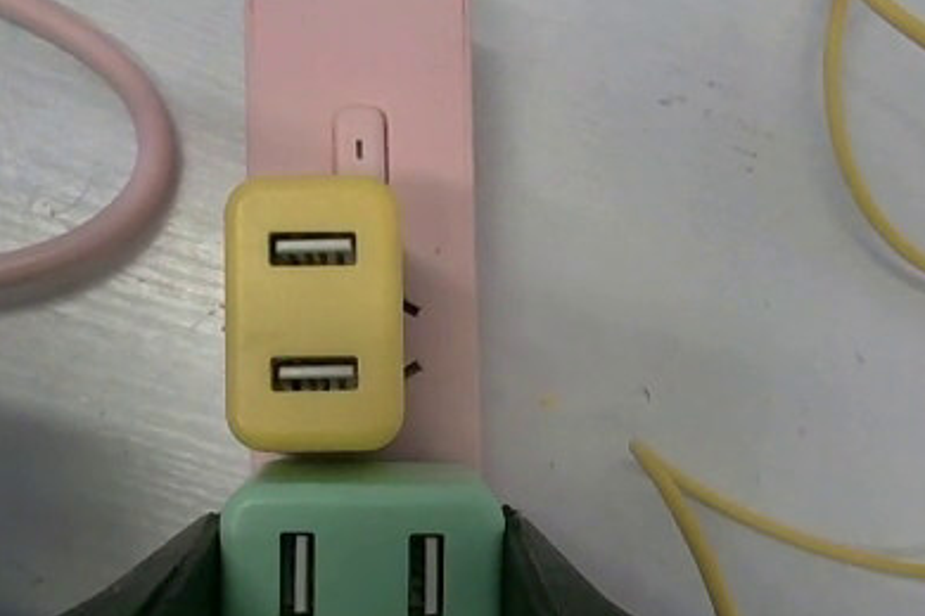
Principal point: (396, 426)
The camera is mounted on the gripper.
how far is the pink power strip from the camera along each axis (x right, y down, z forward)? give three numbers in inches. (-0.3, -2.7, 6.8)
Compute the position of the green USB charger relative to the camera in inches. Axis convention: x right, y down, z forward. (-0.2, 0.7, 5.0)
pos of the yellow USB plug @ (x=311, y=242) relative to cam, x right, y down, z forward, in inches (-0.4, -1.0, 4.9)
